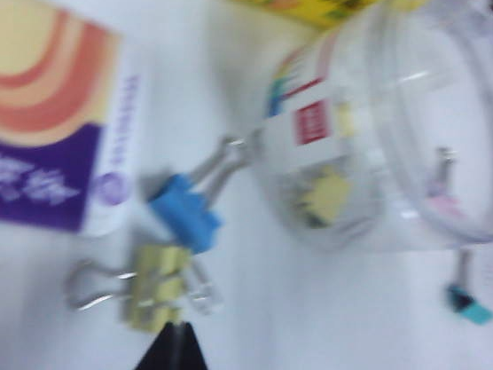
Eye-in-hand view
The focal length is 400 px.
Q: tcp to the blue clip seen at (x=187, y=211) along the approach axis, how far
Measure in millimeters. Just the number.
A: 48
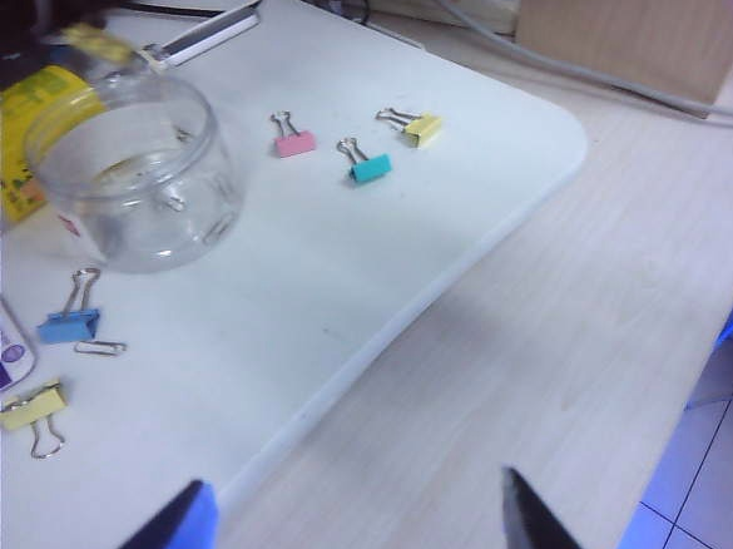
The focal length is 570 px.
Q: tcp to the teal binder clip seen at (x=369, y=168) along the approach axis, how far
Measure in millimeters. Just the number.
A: 289
